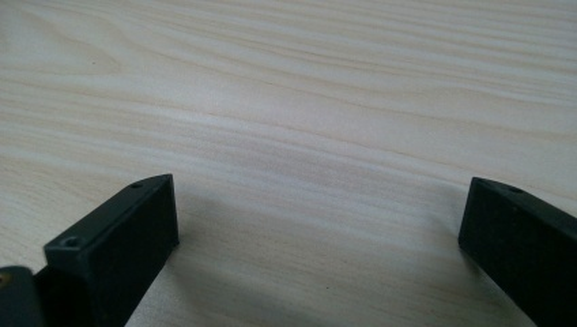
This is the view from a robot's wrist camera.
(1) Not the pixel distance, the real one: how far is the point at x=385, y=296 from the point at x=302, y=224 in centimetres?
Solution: 3.4 cm
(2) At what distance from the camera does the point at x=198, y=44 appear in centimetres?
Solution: 13.9 cm
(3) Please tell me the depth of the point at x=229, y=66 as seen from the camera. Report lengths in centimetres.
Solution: 13.2 cm
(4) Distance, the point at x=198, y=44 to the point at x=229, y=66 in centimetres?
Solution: 2.1 cm
